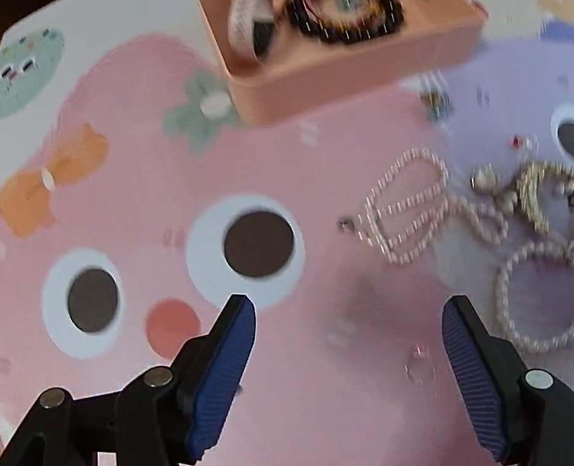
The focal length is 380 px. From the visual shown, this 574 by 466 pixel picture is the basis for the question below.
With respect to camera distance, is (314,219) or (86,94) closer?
(314,219)

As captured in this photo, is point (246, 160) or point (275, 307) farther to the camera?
point (246, 160)

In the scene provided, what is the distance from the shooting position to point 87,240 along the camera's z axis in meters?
0.228

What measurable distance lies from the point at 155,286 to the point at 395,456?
165 mm

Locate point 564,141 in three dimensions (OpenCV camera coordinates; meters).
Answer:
(0.205, -0.066, 0.226)

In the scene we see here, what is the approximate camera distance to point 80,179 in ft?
0.797

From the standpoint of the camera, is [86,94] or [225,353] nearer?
[225,353]

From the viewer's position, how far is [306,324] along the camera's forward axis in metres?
0.204

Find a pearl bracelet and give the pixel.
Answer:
(545, 296)

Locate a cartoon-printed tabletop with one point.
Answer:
(110, 171)

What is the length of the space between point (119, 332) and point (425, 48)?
262 millimetres

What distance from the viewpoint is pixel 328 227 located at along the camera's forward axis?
0.720ft

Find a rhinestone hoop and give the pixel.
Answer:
(564, 202)

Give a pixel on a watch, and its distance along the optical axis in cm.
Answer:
(250, 19), 21.5 cm

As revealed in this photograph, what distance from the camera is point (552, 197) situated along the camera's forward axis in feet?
0.700

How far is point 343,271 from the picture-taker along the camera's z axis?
8.31 inches

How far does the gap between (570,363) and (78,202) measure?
338mm

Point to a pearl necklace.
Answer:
(408, 209)

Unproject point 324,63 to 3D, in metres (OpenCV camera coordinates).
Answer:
(0.020, -0.097, 0.205)

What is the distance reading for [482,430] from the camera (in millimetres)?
71

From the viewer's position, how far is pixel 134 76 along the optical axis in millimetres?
268

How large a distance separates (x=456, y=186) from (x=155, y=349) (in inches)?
8.09

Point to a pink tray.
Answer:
[346, 84]
